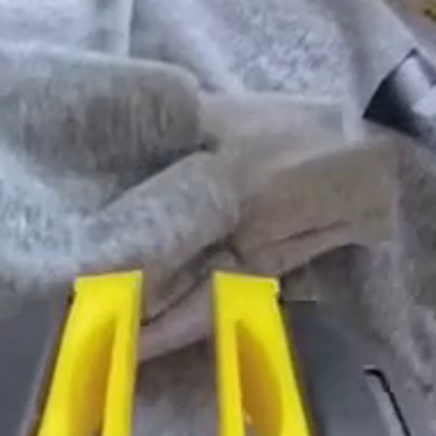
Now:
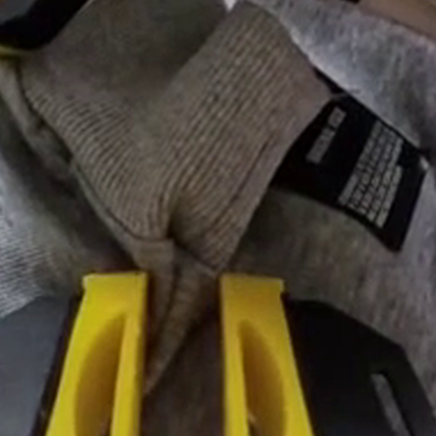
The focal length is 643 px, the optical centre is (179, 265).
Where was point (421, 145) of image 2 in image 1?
out of view
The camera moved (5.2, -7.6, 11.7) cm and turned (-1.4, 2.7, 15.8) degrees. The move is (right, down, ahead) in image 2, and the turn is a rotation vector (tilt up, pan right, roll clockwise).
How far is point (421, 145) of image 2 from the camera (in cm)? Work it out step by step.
Match in image 1: out of view, so can't triangulate
Estimated depth ≈ 23.4 cm
